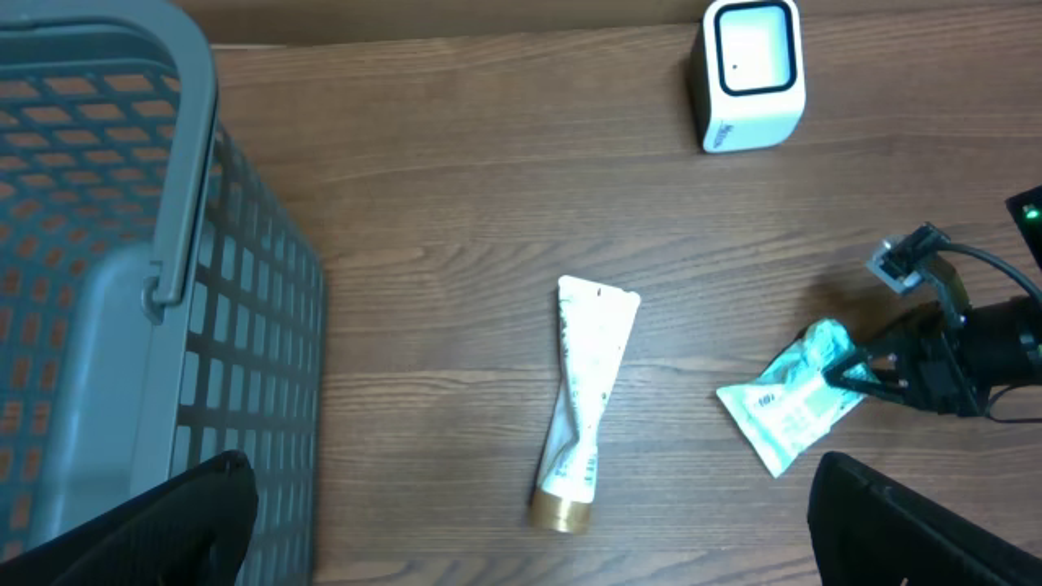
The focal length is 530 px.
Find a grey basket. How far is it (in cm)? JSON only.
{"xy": [165, 285], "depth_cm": 22.7}
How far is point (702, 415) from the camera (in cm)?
47.3
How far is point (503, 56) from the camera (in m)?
0.583
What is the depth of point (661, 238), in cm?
51.9
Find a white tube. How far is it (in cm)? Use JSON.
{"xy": [598, 306], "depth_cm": 47.1}
